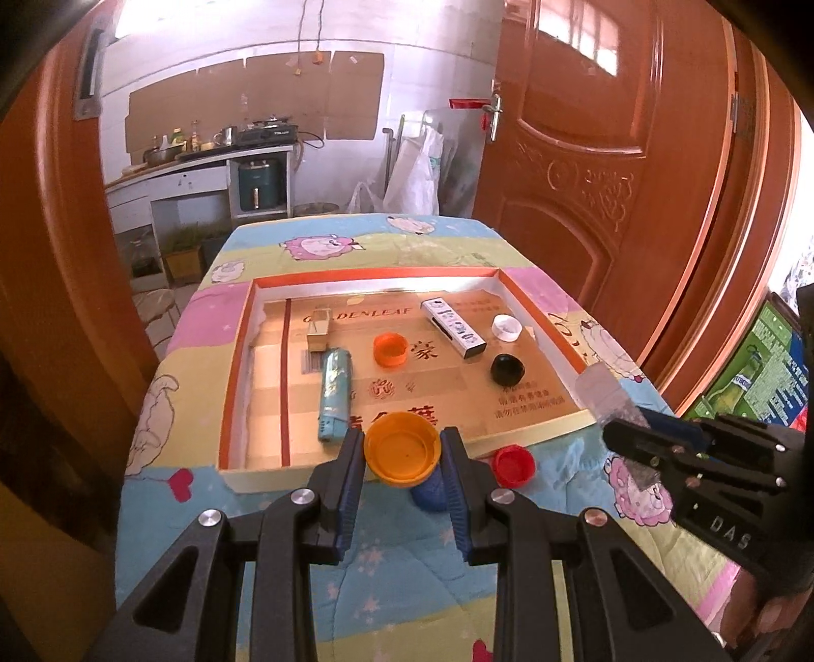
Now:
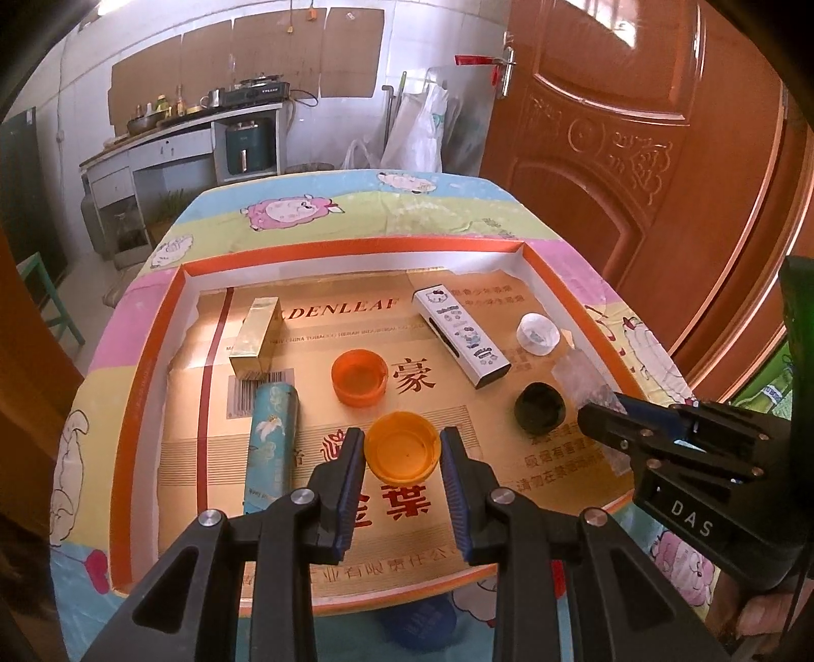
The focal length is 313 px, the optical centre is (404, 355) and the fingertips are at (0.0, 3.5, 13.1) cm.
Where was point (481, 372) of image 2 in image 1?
[466, 346]
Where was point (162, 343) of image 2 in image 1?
[246, 331]
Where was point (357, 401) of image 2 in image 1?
[389, 363]
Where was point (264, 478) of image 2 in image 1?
[334, 402]
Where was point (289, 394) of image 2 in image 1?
[347, 356]
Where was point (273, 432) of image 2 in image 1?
[339, 376]
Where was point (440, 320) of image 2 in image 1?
[440, 318]
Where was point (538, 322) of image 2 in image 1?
[507, 320]
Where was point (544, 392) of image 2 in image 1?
[510, 361]
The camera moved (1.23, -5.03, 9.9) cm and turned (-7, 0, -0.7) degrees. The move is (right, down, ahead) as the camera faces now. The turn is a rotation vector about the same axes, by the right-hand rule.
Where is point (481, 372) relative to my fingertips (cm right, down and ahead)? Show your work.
In image 1: (466, 346)
Lens distortion: small
With the camera's turn undone = (466, 346) rotated by (7, 0, 0.7) degrees = (467, 308)
Disparity in y = 308 - 372 = -64 px
Pixels from centre = 308 - 355 = -47 px
Depth = (focal length × move down - pixels from centre × move ahead) / disparity = (313 × (-5.03) - (-47) × 9.9) / (-64) = (-1574.39 - (-465.3)) / (-64) = -1109.09 / (-64) = 17.3 cm
Right of the camera = (x - centre x) × depth / focal length = (481 - 404) × 17.3 / 313 = 4.3 cm
Down from the camera = (y - centre y) × depth / focal length = (372 - 355) × 17.3 / 313 = 0.9 cm
From the fingertips = (right, down, depth) - fingertips = (4.3, 0.9, 17.3) - (0.0, 3.5, 13.1) = (4.3, -2.6, 4.2) cm
Between the fingers? no
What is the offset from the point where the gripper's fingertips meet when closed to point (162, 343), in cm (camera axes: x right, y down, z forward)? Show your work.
In image 1: (246, 331)
Lens distortion: too large to triangulate
Depth ≈ 15.8 cm
Right of the camera ≈ -15.7 cm
Down from the camera ≈ -0.8 cm
From the fingertips = (right, down, depth) - fingertips = (-15.7, -0.8, 15.8) - (0.0, 3.5, 13.1) = (-15.7, -4.3, 2.7) cm
Between the fingers? no
